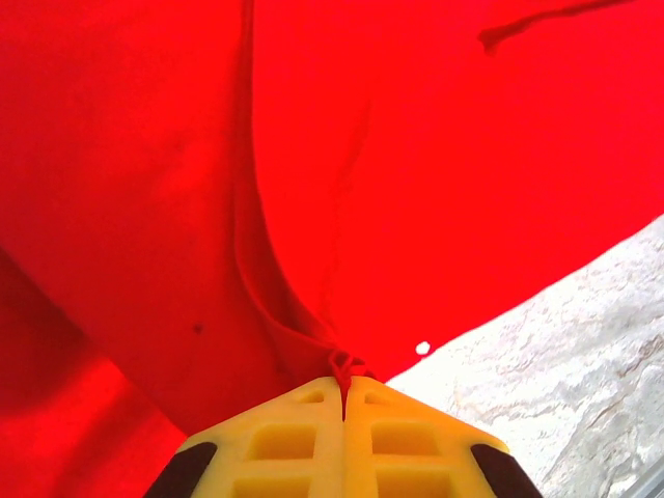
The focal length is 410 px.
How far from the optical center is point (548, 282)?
21.0cm

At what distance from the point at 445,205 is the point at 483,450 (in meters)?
0.131

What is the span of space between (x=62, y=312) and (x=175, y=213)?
46 millimetres

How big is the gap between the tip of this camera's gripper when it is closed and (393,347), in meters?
0.080

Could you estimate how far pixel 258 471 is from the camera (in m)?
0.058

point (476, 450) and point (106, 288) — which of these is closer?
point (476, 450)

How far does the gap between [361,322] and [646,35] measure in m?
0.239

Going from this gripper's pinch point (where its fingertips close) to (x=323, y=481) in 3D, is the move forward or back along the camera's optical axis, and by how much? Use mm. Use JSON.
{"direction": "back", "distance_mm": 38}

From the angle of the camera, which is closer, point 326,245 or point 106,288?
point 106,288

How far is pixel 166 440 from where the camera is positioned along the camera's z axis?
0.141 meters

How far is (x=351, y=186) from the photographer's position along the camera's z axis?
161mm

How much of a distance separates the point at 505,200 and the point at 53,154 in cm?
18.2

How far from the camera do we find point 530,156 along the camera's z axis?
0.659 feet

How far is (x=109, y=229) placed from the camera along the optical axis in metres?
0.129

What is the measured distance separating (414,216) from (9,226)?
141mm

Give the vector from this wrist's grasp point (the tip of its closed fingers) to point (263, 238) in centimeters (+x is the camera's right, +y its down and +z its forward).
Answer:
(-2.8, -3.9, 5.5)

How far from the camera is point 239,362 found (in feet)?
0.463

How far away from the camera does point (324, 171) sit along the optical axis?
158mm

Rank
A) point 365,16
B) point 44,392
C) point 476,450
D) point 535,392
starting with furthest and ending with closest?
point 535,392 → point 365,16 → point 44,392 → point 476,450

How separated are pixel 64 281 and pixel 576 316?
0.251m

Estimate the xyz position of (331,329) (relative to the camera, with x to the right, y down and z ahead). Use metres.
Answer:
(-0.002, 0.030, 0.154)

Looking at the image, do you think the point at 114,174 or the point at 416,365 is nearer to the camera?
the point at 114,174

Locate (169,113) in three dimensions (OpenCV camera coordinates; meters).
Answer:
(-0.057, -0.046, 0.137)

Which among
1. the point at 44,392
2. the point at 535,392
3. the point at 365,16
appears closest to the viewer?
the point at 44,392

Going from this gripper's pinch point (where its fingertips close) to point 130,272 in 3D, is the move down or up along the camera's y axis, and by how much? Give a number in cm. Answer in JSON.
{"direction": "up", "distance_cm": 2.8}

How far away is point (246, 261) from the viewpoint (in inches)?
5.70

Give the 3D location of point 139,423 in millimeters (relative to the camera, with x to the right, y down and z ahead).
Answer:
(-68, 60, 138)
